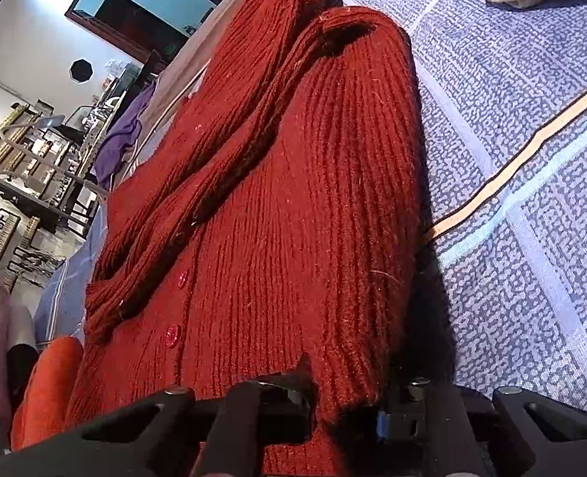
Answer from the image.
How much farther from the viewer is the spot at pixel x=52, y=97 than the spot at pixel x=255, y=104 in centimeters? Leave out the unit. 414.7
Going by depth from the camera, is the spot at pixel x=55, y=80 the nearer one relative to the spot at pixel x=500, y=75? nope
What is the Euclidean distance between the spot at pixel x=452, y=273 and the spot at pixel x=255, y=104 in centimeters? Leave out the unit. 25.9
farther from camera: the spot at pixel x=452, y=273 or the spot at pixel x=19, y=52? spot at pixel x=19, y=52
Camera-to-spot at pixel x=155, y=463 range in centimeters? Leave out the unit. 6.2
